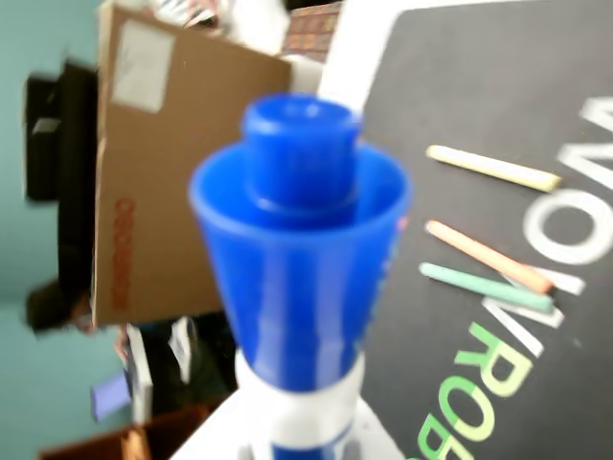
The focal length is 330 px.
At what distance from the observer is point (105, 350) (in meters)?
2.482

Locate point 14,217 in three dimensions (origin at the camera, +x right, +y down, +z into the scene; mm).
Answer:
(-2220, -136, 2529)

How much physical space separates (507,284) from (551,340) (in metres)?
0.036

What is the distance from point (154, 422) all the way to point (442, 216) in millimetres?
1969

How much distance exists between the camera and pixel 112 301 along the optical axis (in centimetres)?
47.0

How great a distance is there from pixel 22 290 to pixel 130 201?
315.2cm

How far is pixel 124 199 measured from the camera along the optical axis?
0.422 meters

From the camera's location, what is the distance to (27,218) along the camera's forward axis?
2.571 metres

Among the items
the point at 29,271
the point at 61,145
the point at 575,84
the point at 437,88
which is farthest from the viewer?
the point at 29,271

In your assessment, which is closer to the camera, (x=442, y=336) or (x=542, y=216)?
(x=542, y=216)

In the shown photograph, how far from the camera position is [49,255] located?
273.5 centimetres

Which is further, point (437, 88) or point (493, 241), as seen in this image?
point (437, 88)

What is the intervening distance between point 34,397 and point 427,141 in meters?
2.949

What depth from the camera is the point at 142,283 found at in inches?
18.92

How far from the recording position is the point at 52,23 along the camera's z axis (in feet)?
7.476

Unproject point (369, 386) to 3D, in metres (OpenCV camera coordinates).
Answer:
(0.058, 0.136, 0.299)

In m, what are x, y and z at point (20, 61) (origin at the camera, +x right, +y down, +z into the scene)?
(-1.982, -1.208, 2.265)

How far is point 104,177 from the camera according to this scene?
1.319ft

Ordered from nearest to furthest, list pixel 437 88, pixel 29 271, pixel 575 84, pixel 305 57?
pixel 575 84 < pixel 437 88 < pixel 305 57 < pixel 29 271

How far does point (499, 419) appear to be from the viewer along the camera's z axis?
20.4 centimetres

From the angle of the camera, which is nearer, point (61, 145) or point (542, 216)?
point (542, 216)

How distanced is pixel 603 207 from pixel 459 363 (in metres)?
0.127

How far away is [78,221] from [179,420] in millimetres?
1682
